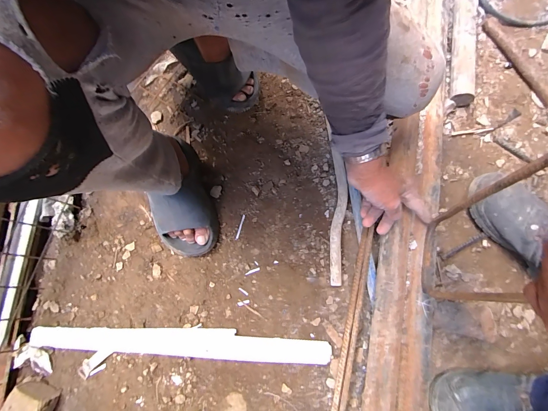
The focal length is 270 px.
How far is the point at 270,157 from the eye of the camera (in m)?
0.61

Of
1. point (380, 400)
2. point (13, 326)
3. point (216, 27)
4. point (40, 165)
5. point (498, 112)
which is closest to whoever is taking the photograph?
point (40, 165)

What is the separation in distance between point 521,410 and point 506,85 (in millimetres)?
681

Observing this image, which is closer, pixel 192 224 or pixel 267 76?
pixel 192 224

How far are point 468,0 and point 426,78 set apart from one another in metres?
0.59

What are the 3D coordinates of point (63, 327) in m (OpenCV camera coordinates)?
(-0.410, 0.237, 0.527)

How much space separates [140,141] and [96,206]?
1.346 feet

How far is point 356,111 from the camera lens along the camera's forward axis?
34.4cm

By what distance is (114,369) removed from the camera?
508 mm

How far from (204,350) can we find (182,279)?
14.1 centimetres

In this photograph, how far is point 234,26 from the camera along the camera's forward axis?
35.1 centimetres

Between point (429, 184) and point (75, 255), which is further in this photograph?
point (75, 255)

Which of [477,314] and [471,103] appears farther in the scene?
[471,103]

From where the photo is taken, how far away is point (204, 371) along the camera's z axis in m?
0.51

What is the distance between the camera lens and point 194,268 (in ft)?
1.81

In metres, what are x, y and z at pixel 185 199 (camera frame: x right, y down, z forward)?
(-0.172, -0.011, 0.522)

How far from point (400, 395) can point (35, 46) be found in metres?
0.57

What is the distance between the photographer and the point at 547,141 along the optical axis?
62.7 cm

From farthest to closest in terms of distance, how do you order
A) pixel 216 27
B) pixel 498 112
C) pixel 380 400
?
pixel 498 112, pixel 380 400, pixel 216 27

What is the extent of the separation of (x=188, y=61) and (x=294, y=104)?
10.07 inches

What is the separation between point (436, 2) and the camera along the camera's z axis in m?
0.64

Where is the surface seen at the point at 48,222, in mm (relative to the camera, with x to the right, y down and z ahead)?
(-490, 38, 588)

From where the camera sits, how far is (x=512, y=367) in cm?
50.7
